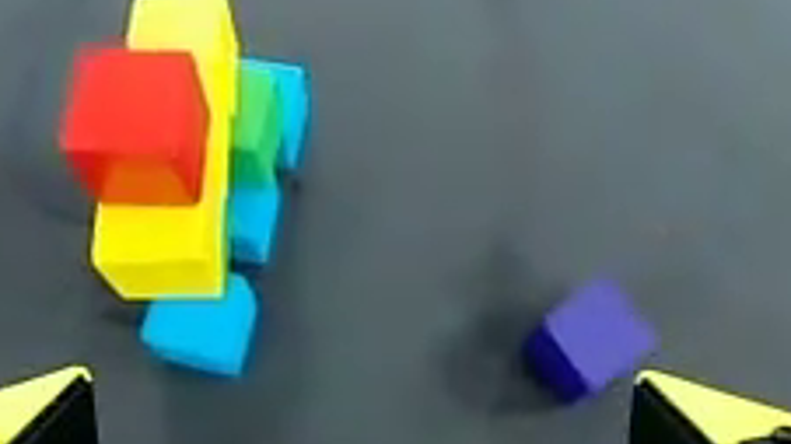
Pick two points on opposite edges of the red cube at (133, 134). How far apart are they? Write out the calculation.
Real size ≈ 3.9 cm
Edges: (129, 204), (139, 51)
Apparent size = √((139 - 129)² + (204 - 51)²) = 153 px
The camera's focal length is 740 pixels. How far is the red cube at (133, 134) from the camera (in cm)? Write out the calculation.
Distance = focal length · real size / apparent size = 740 · 3.9 / 153 = 18.9 cm
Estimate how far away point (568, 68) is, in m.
0.326
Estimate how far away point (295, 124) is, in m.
0.290
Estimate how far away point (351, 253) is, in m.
0.279
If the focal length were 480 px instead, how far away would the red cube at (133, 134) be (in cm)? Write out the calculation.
Distance = focal length · real size / apparent size = 480 · 3.9 / 153 = 12.2 cm
